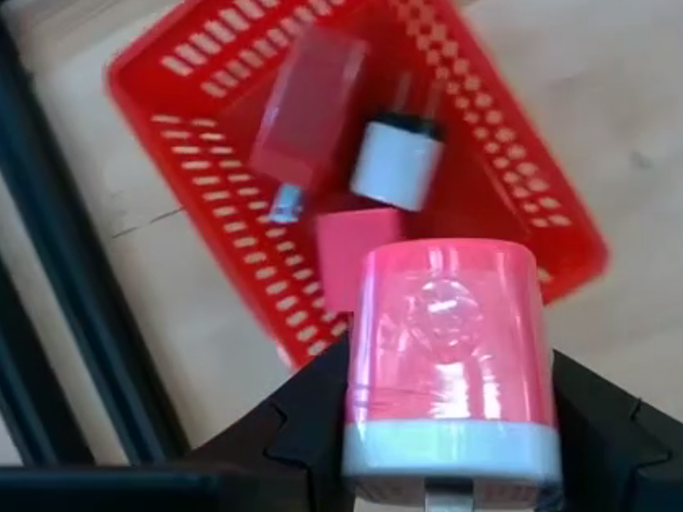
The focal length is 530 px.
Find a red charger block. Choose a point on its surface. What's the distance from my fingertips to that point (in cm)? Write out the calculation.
Where the fingertips would meet: pixel (432, 367), depth ≈ 11.0 cm
Red charger block: pixel (320, 75), depth ≈ 18.4 cm
Ahead = object depth − fingertip depth = 18.4 − 11.0 = 7.4 cm
Right of the fingertips ≈ -3.2 cm
Down from the fingertips ≈ -8.8 cm
Distance = √(ahead² + right² + down²) = √(7.4² + (-3.2)² + (-8.8)²) = 11.9 cm
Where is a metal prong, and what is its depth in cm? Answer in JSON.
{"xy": [450, 496], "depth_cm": 7.2}
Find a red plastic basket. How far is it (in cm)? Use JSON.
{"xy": [193, 75], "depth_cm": 20.9}
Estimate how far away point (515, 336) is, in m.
0.08
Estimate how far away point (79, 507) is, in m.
0.04
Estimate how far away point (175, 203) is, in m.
0.25
